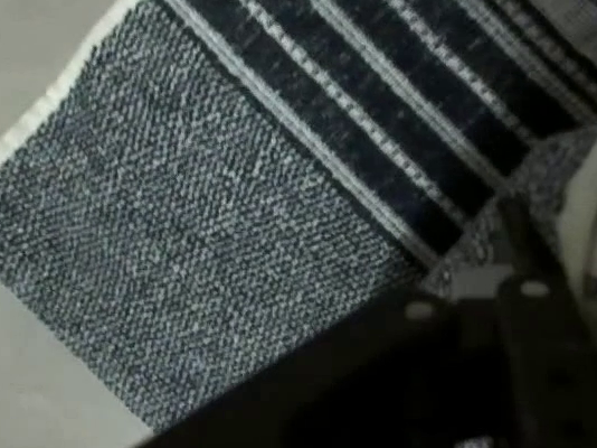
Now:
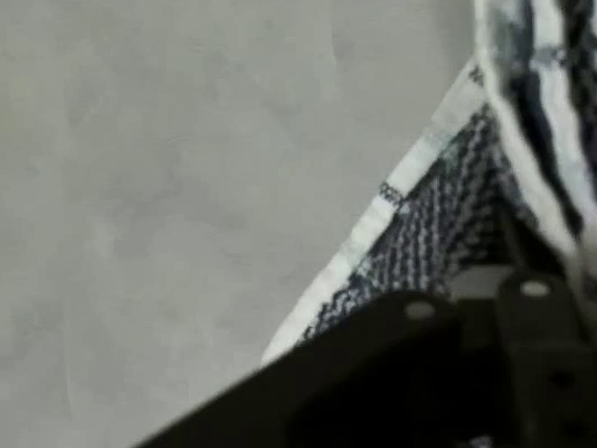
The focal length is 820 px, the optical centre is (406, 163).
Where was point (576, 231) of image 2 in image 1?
moved
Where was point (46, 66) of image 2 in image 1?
out of view
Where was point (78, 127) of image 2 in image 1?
out of view
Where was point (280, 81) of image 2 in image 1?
out of view
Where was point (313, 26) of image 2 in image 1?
out of view
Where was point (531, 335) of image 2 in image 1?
on the gripper
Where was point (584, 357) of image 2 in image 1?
on the gripper
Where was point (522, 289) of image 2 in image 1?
on the gripper
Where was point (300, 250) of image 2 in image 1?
out of view
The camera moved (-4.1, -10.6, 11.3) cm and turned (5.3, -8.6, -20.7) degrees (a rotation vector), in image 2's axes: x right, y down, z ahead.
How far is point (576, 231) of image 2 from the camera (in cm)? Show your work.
Match in image 1: it moved, so can't triangulate
Depth by eye ≈ 14.8 cm
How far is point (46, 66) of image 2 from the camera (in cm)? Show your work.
Match in image 1: out of view, so can't triangulate
Depth by eye ≈ 26.4 cm
